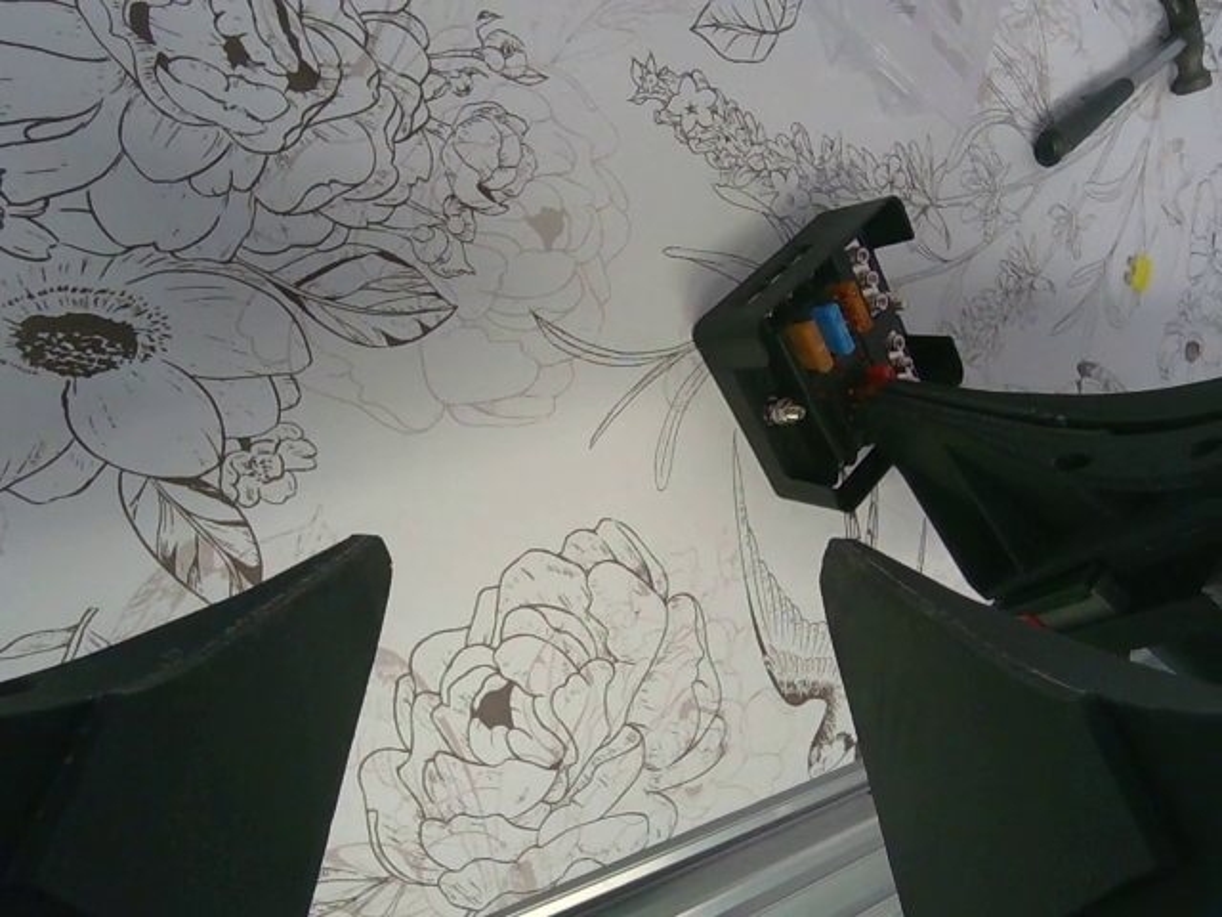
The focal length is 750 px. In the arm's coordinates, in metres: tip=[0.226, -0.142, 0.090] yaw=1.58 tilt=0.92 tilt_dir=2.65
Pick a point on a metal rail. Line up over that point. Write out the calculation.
Metal rail: at (764, 841)
Spot straight below the gripper: (434, 496)
Gap right in the image: about 0.142 m
Gap up in the image: about -0.161 m
Image right, in the arm's axes = (cos(yaw), sin(yaw)) = (cos(1.58), sin(1.58)) = (-0.009, 1.000)
Image up, in the arm's axes = (-sin(yaw), cos(yaw)) = (-1.000, -0.009)
Move = gap right * image right + gap up * image up = 0.142 * (-0.009, 1.000) + (-0.161) * (-1.000, -0.009) = (0.160, 0.143) m
New position = tip + move = (0.226, -0.142) + (0.160, 0.143) = (0.386, 0.001) m
Length of the move = sqrt(0.160^2 + 0.143^2) = 0.215 m
Already lined up (within 0.02 m)? 0.215 >= 0.02, so no
